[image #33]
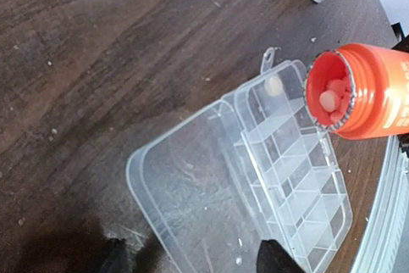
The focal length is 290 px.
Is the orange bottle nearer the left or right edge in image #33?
Right

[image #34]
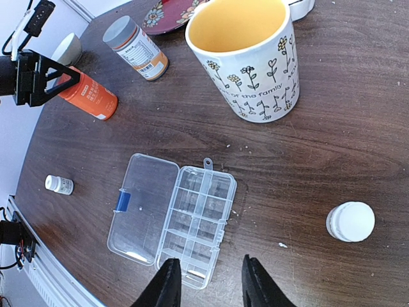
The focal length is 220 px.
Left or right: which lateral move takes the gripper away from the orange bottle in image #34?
Right

